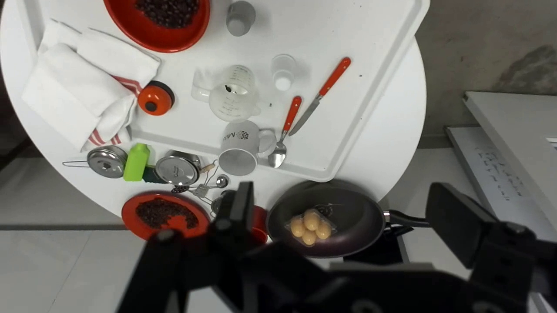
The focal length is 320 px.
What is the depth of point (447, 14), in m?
1.279
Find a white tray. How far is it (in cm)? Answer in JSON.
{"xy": [374, 87], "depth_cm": 62.3}
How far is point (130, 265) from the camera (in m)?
1.200
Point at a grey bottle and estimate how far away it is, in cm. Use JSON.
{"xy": [240, 18], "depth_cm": 49.5}
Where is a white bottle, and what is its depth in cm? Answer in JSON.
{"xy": [283, 71], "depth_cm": 55.7}
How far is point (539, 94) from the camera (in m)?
1.501
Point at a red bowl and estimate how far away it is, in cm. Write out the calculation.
Location: (198, 30)
Edges: (117, 26), (207, 26)
Size in the image = 207 - 117 = 90 px
Real size ~ 15.0 cm
Depth = focal length * real size / size in the image = 320 * 15.0 / 90 = 53.3 cm
